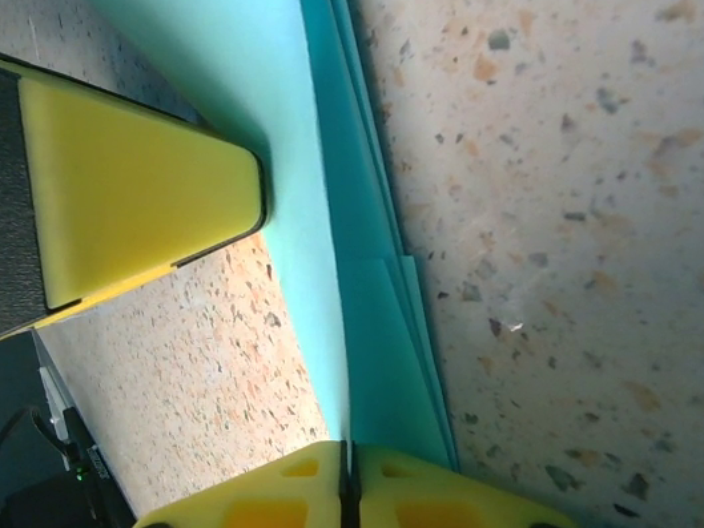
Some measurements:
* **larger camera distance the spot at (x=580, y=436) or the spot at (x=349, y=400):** The spot at (x=349, y=400)
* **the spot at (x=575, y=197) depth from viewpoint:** 5.8 centimetres
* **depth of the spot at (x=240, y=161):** 9.4 centimetres
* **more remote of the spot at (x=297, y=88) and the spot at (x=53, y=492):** The spot at (x=53, y=492)
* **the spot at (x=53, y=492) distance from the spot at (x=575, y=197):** 44.9 centimetres
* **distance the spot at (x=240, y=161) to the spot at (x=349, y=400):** 4.7 centimetres
